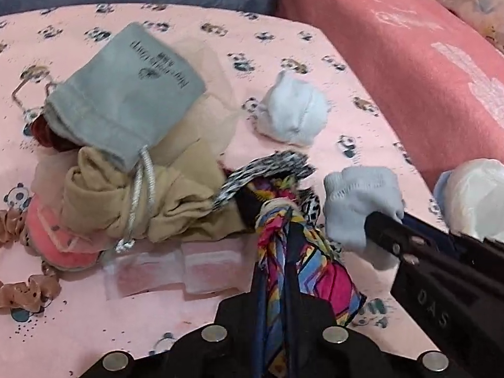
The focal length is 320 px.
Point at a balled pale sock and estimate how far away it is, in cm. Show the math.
Position in the image: (359, 190)
Endpoints: (363, 258), (364, 166)
Apparent span = sqrt((364 - 363)**2 + (258 - 166)**2) = 92 px
Real span ~ 6.1 cm
Depth = focal length * real span / apparent span = 320 * 6.1 / 92 = 21.2 cm
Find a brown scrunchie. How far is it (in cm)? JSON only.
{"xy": [5, 226], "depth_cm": 15.4}
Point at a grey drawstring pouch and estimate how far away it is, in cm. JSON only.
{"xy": [118, 106], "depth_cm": 16.4}
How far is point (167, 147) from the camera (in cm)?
19.3
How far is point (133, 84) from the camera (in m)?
0.177
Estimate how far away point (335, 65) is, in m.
0.424
